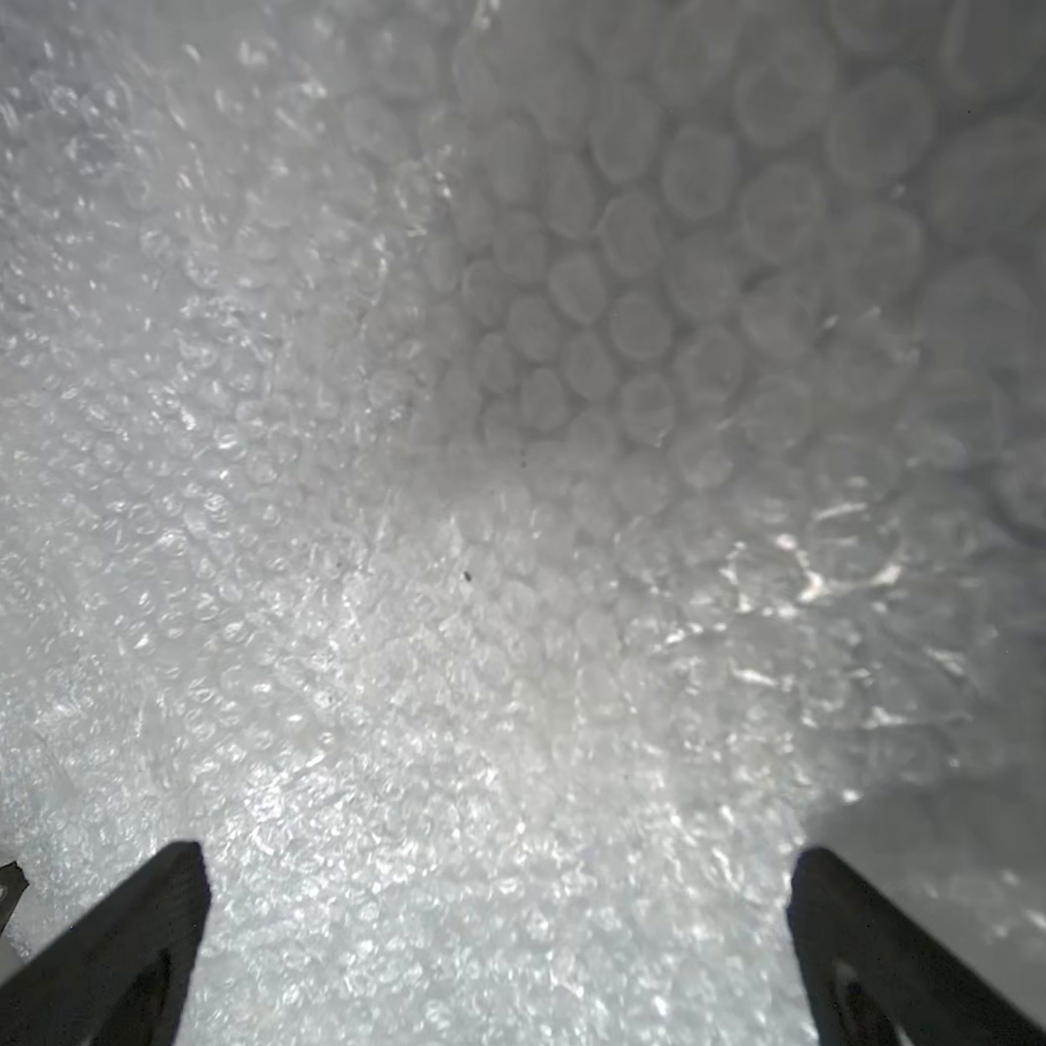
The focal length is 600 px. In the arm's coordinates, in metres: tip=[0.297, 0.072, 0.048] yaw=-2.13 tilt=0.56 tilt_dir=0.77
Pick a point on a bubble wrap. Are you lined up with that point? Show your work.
Bubble wrap: at (653, 440)
Spot straight below the gripper: (606, 741)
Error right in the picture ≈ 0.006 m
Error up in the picture ≈ 0.060 m
Picture right, in the arm's axes = (cos(yaw), sin(yaw)) = (cos(-2.13), sin(-2.13)) = (-0.531, -0.848)
Picture up, in the arm's axes = (-sin(yaw), cos(yaw)) = (0.848, -0.531)
Move = error right × picture right + error up × picture up = 0.006 × (-0.531, -0.848) + 0.060 × (0.848, -0.531) = (0.048, -0.037) m
Target = tip + move = (0.297, 0.072) + (0.048, -0.037) = (0.345, 0.035) m
Distance to move = √(0.048² + (-0.037)²) = 0.061 m
Lined up (within 0.02 m)? 0.061 ≥ 0.02, so no
